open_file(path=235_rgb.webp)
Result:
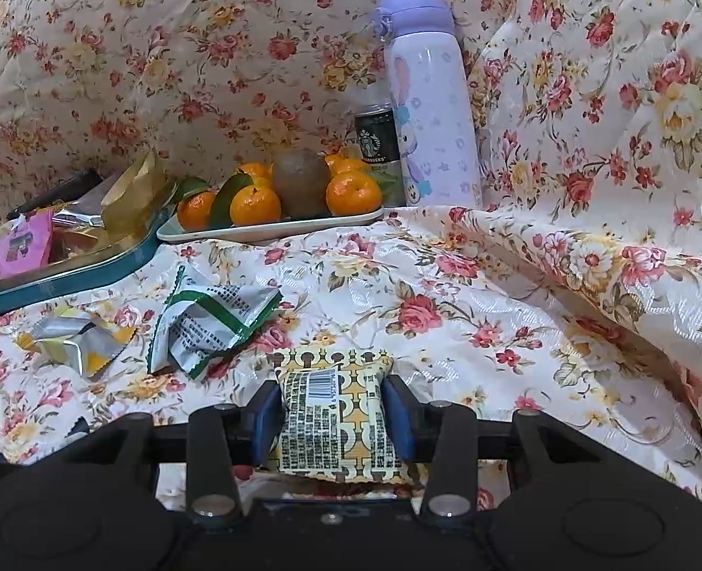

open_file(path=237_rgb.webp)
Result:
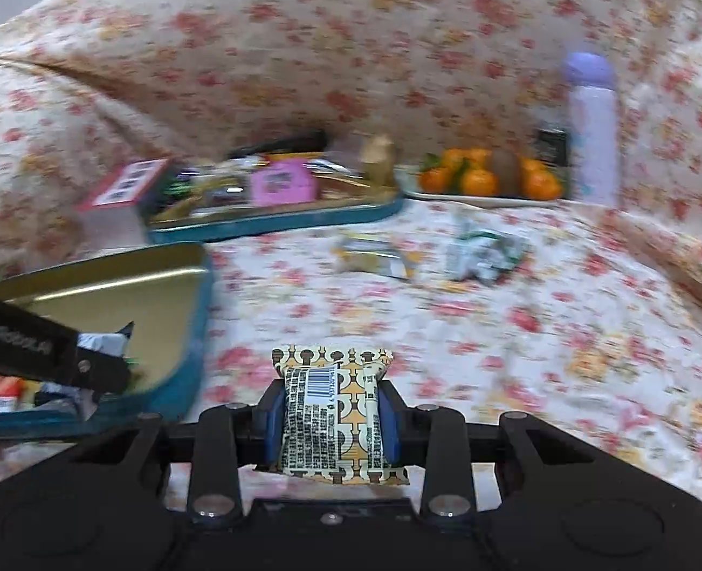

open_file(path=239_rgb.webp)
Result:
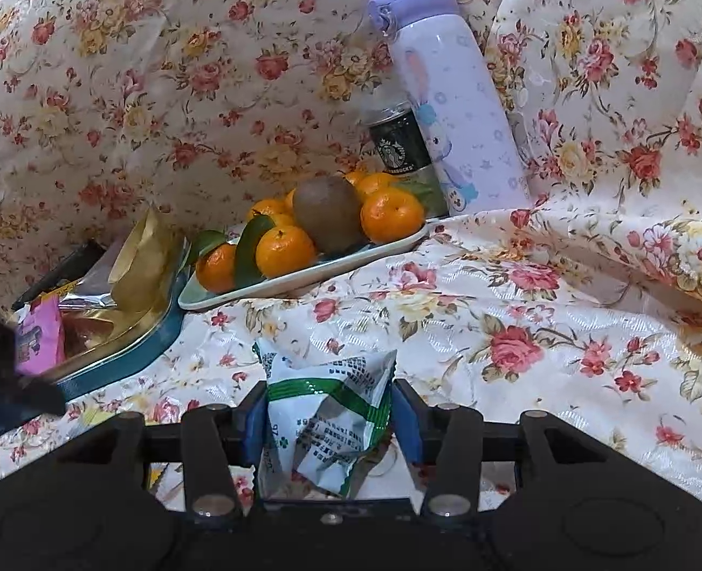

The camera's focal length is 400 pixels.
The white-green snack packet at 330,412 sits 0.119 metres from the camera.
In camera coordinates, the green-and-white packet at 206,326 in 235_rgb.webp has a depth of 0.188 metres.
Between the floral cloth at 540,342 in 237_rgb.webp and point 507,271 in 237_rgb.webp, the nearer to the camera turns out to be the floral cloth at 540,342 in 237_rgb.webp.
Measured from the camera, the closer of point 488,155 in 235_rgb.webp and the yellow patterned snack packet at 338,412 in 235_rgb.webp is the yellow patterned snack packet at 338,412 in 235_rgb.webp.
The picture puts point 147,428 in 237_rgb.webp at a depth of 0.076 metres.
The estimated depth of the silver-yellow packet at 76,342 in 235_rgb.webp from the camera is 0.193 metres.
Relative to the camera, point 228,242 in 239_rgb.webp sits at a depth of 0.292 metres.
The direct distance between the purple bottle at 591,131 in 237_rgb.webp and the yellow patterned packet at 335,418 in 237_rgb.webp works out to 0.443 metres.
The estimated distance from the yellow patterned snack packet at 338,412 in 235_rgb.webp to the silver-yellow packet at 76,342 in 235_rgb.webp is 0.169 metres.
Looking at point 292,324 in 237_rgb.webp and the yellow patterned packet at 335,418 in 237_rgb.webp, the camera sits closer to the yellow patterned packet at 335,418 in 237_rgb.webp.
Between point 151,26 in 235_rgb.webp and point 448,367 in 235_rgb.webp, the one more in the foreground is point 448,367 in 235_rgb.webp.
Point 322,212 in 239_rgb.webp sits 0.281 metres from the camera.
